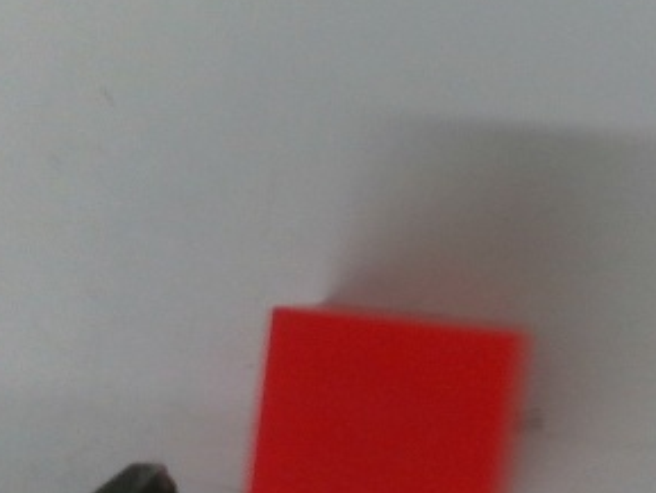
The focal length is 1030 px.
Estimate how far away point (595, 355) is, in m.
0.26
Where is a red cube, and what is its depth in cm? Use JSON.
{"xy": [391, 389], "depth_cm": 19.4}
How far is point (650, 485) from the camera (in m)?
0.25
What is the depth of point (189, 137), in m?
0.26
